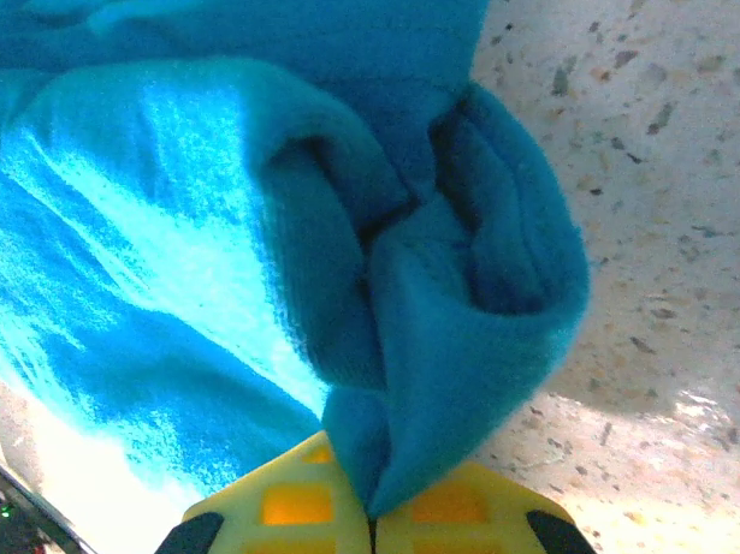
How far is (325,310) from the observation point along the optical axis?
0.083 metres

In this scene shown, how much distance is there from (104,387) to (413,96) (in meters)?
0.126

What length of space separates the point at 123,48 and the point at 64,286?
74 mm

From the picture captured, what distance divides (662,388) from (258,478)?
0.073 meters

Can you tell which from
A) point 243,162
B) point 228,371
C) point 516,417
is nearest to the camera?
point 243,162

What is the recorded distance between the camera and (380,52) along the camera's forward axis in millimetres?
83

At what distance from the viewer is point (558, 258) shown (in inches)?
3.09

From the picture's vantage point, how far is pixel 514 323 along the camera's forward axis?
0.073 meters

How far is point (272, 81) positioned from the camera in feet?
0.251

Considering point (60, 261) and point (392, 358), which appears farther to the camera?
point (60, 261)

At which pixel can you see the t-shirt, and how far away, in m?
(220, 233), 0.084 m

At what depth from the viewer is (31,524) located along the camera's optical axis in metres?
0.440

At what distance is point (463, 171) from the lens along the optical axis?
8.7cm

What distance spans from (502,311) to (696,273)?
0.031m

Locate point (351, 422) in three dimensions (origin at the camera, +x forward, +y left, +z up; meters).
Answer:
(0.082, 0.003, -0.026)

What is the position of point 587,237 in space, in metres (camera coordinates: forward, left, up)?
(0.083, -0.038, 0.007)

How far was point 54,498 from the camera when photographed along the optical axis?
0.392 m

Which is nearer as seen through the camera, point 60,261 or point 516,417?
point 516,417
